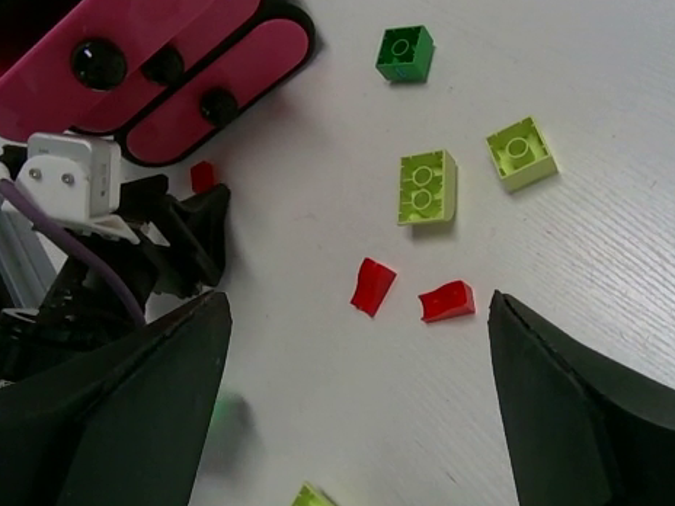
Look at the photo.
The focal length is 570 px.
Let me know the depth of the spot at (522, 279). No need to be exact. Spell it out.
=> Thirty-two centimetres
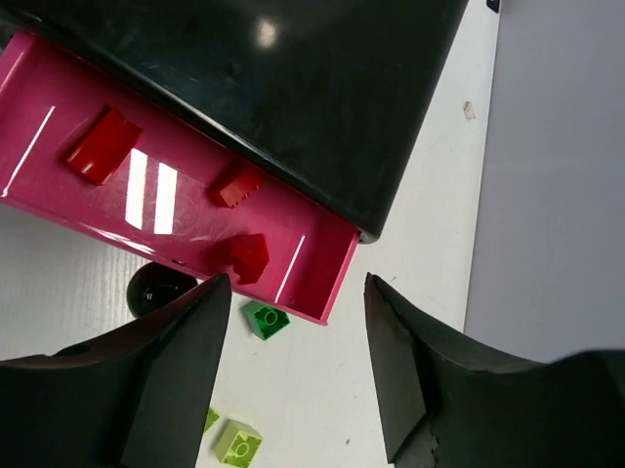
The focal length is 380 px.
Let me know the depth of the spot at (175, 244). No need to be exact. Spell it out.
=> Nineteen centimetres
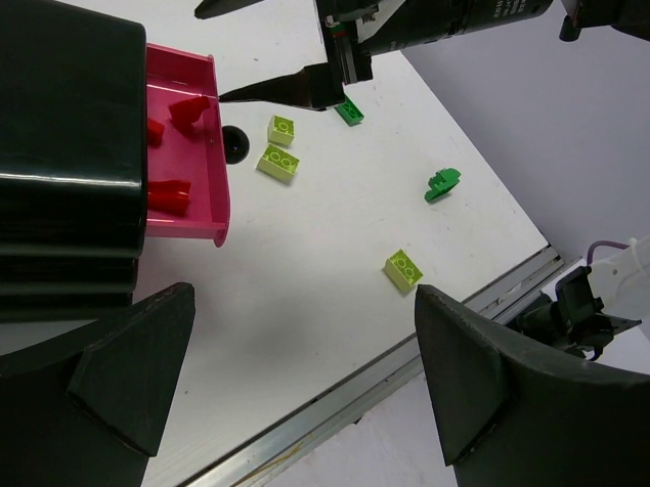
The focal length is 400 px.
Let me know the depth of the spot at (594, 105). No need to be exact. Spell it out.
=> Seventy centimetres
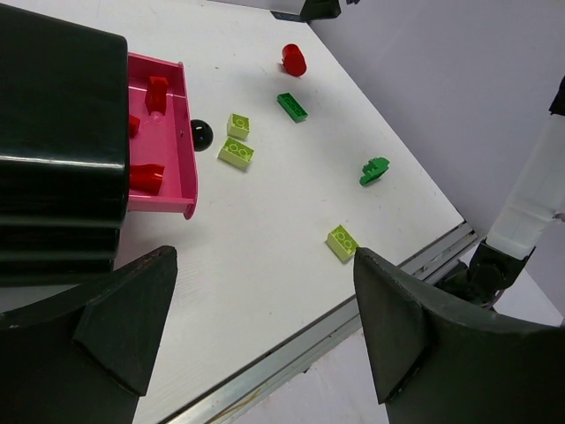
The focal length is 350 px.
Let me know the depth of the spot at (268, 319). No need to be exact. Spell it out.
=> Forty-four centimetres
